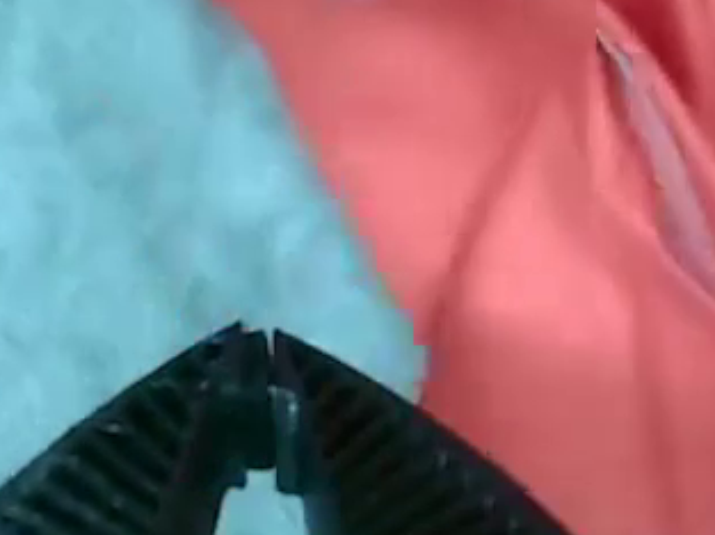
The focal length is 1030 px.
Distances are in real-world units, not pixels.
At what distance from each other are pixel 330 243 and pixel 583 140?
4.8cm

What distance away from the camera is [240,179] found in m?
0.174

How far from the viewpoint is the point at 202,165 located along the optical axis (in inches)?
6.85

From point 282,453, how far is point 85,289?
0.083 metres

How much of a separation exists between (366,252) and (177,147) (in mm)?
37

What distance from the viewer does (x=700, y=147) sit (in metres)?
0.150

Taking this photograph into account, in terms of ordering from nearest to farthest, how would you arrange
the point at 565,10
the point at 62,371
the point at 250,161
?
the point at 565,10, the point at 250,161, the point at 62,371

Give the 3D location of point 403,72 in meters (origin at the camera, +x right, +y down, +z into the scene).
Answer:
(0.007, -0.029, 0.154)

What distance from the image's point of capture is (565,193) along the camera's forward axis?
0.516 ft

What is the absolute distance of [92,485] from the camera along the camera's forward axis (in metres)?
0.103

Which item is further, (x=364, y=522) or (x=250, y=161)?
(x=250, y=161)

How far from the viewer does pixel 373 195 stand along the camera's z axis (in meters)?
0.165

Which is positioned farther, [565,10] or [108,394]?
[108,394]

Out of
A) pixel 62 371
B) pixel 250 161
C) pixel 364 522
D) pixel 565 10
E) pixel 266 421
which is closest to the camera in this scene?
pixel 364 522

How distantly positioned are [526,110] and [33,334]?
0.352ft

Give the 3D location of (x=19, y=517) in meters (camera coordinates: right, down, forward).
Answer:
(-0.032, 0.023, 0.097)

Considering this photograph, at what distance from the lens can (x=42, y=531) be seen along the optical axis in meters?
0.096

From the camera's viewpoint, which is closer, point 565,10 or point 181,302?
point 565,10

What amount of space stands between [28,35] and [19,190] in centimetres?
3.1

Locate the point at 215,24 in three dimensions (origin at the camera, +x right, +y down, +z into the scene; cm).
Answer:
(-2.2, -3.8, 16.0)

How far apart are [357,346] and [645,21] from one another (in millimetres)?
78

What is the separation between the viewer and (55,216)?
0.186 m

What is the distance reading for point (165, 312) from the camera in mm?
193
